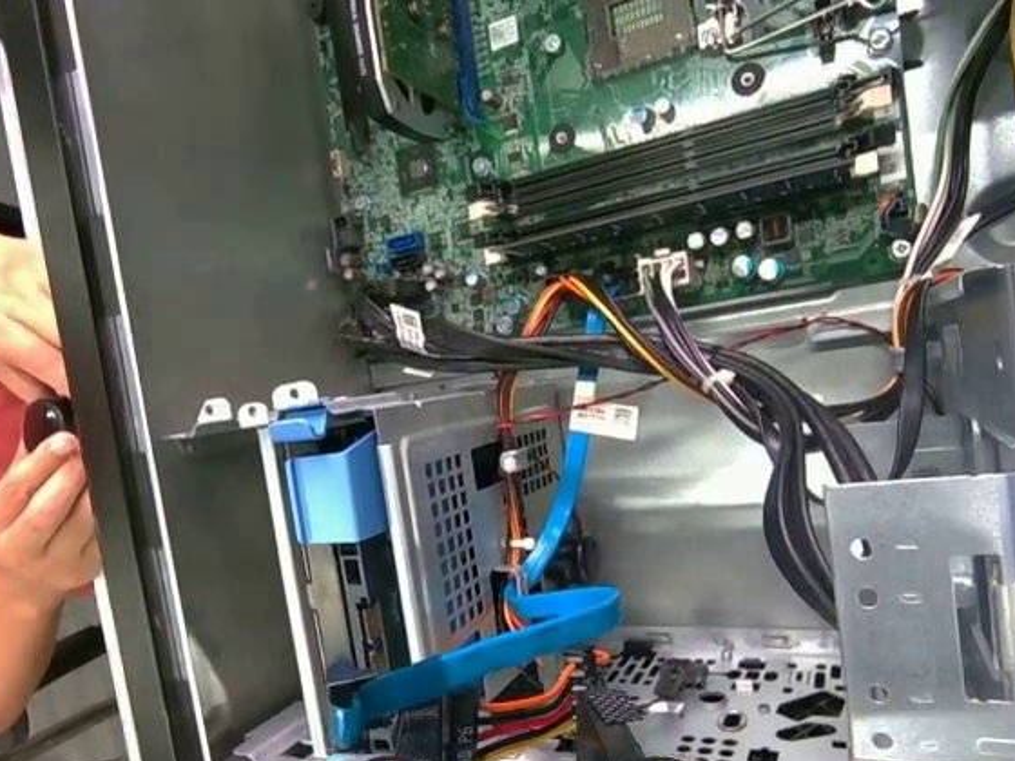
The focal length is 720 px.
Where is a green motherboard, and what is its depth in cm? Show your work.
Location: (586, 82)
Edges: (332, 166), (903, 166)
Apparent span = 903 − 332 = 571 px
True span ≈ 24.9 cm
Distance = focal length × true span ÷ apparent span = 720 × 24.9 ÷ 571 = 31.4 cm
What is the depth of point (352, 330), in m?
0.328
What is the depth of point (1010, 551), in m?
0.130
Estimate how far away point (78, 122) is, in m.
0.225
